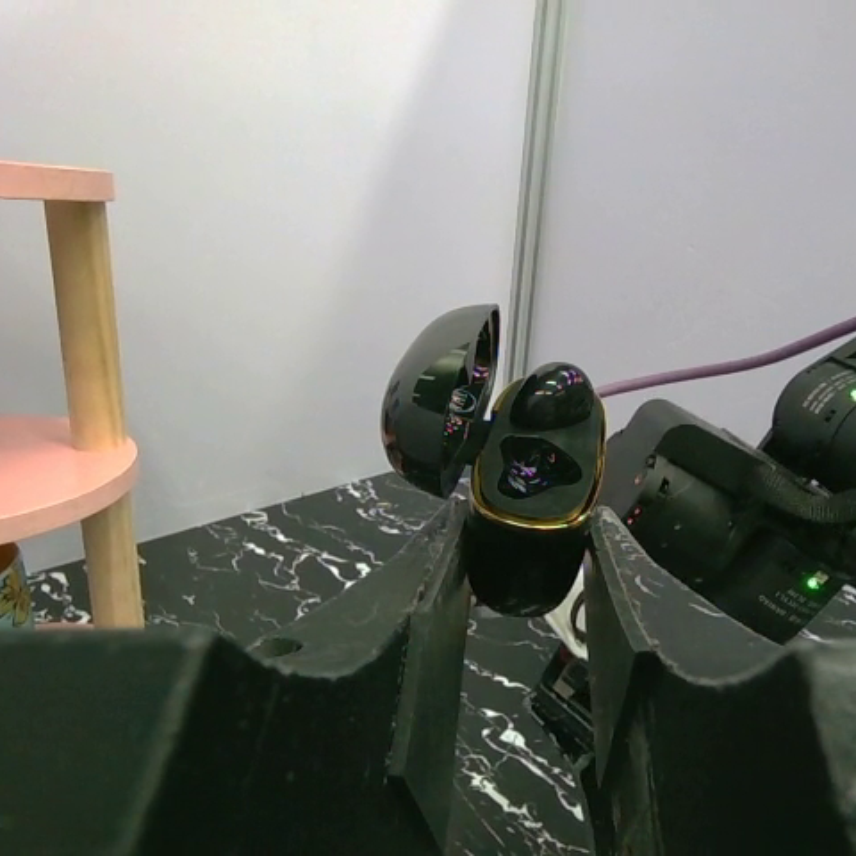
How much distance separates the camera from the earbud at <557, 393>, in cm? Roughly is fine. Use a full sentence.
The earbud at <557, 393> has a depth from the camera of 13 cm.
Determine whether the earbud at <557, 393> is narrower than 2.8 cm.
Yes.
